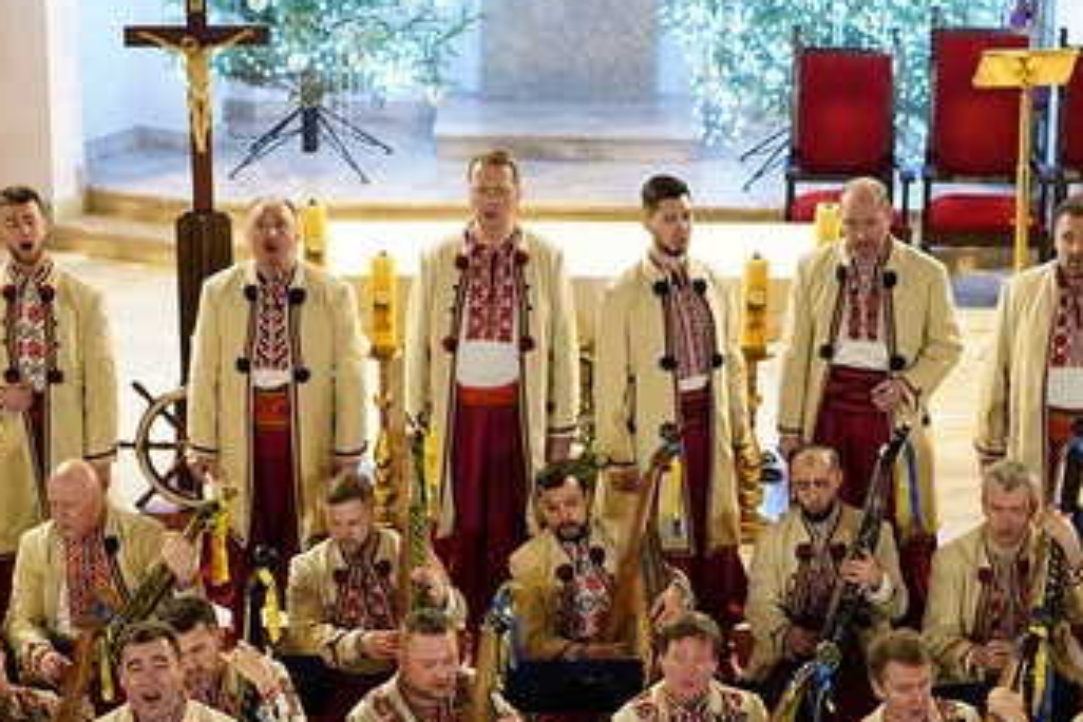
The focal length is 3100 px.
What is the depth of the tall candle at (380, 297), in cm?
1157.0
